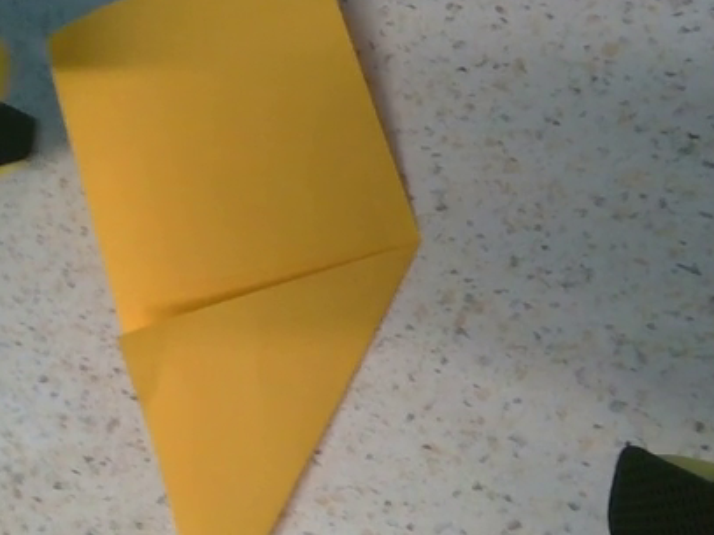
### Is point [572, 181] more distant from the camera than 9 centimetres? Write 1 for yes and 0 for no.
1

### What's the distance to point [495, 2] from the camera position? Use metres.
Roughly 0.21 metres

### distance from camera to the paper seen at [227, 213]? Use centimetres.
Roughly 22 centimetres

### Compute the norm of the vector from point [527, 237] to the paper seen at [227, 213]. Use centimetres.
Roughly 9 centimetres

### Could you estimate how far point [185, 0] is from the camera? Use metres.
Roughly 0.23 metres

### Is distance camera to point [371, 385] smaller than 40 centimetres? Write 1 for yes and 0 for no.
1

